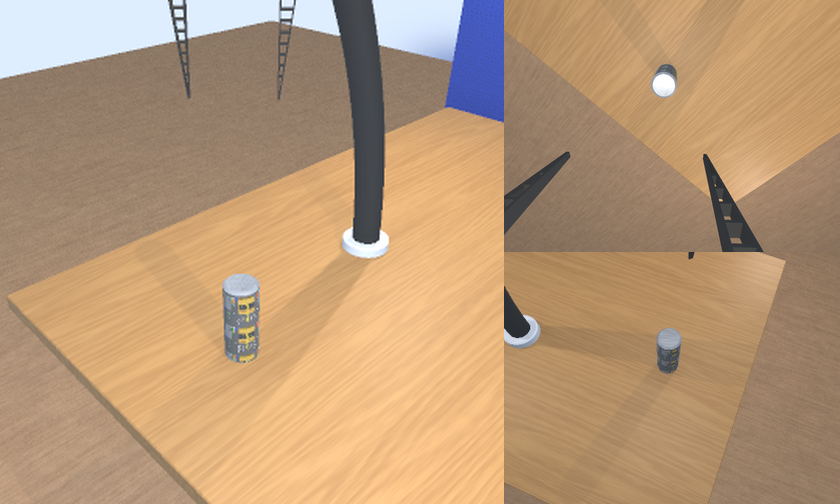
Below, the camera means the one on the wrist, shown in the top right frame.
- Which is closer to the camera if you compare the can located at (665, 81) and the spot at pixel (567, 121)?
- The can located at (665, 81).
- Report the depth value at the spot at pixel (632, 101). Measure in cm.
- ~55.6 cm.
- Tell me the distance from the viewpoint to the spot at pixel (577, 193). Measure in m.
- ~1.817 m.
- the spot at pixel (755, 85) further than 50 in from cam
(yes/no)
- No.
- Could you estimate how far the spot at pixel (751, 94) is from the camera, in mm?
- ~540 mm.
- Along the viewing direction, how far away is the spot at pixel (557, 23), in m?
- ~0.479 m.
